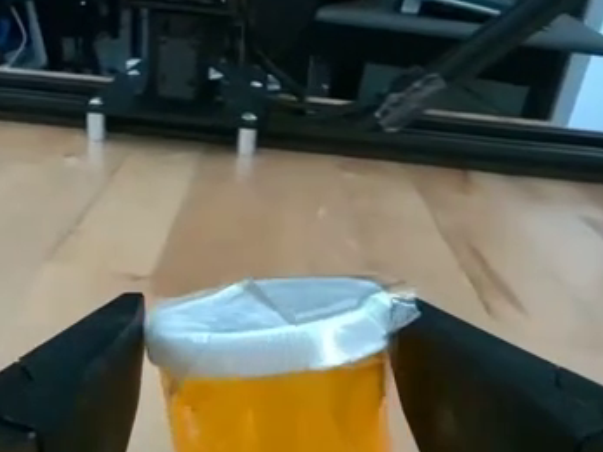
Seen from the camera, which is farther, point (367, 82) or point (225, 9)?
point (367, 82)

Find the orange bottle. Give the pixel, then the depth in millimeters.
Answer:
[277, 428], 94 millimeters

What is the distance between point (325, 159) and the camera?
41.0 cm

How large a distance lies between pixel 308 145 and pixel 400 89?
2.88 inches

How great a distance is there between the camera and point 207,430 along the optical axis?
97 mm

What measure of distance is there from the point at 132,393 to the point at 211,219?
20.1cm

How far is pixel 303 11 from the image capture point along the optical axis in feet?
2.53

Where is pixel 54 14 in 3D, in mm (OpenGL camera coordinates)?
(-1080, 930, -2332)

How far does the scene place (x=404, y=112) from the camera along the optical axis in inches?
16.04

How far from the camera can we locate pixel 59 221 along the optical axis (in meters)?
0.27

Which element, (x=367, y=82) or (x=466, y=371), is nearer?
(x=466, y=371)

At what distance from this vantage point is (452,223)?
33.4 centimetres

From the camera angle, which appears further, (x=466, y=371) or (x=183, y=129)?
(x=183, y=129)

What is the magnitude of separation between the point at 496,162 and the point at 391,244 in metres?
0.17

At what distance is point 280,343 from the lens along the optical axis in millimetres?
92

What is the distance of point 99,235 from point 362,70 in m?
0.59

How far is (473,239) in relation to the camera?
31.8 cm

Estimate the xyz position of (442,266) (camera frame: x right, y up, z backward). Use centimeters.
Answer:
(6.6, -2.0, -28.2)
